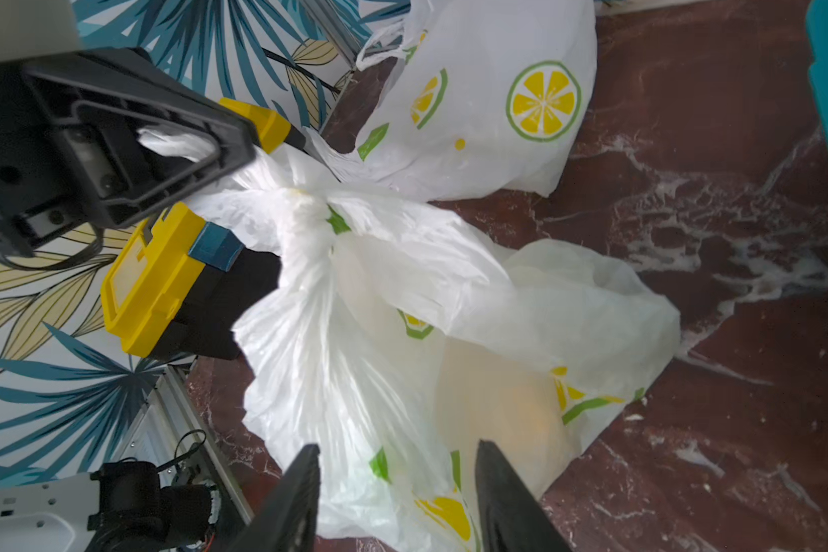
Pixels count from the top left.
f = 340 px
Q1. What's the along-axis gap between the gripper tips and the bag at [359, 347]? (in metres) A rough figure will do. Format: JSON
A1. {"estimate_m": 0.04}

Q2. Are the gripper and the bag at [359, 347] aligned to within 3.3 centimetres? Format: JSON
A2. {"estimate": true}

